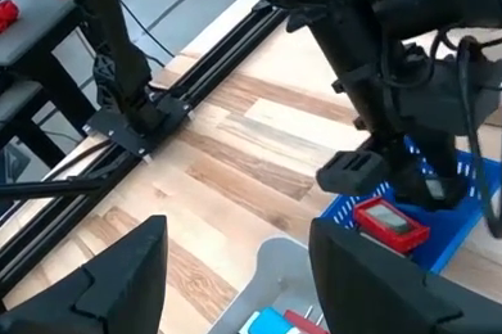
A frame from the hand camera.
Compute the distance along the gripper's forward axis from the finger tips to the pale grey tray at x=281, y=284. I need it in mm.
About 264 mm along the axis.

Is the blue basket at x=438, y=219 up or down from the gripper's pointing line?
In gripper coordinates, pointing straight at the blue basket at x=438, y=219 requires the gripper to move down.

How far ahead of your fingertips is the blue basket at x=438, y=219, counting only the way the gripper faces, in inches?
11 in from the fingertips.

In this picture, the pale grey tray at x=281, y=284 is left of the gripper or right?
From what I can see, right.

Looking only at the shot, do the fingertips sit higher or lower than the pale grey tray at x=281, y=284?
The fingertips are higher in the shot.

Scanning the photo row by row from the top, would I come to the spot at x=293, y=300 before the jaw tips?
No.

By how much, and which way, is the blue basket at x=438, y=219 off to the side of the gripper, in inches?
9 in to the right to line up with the blue basket at x=438, y=219.

